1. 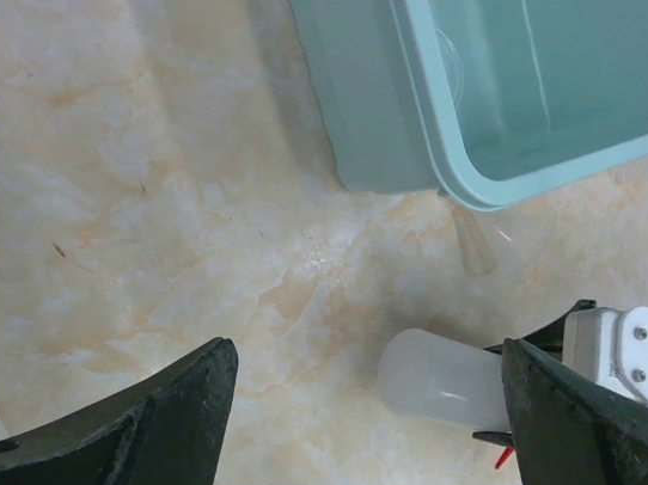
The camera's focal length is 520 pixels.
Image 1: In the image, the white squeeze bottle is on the right.
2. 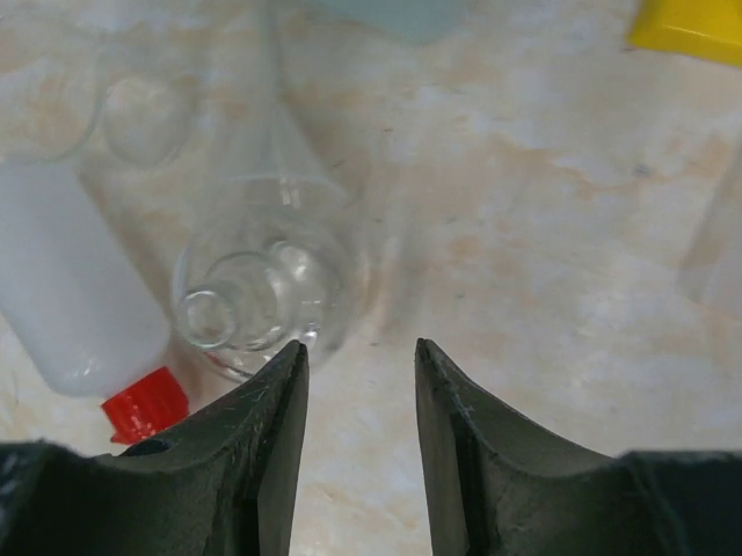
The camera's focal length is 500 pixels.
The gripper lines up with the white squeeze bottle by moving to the left.
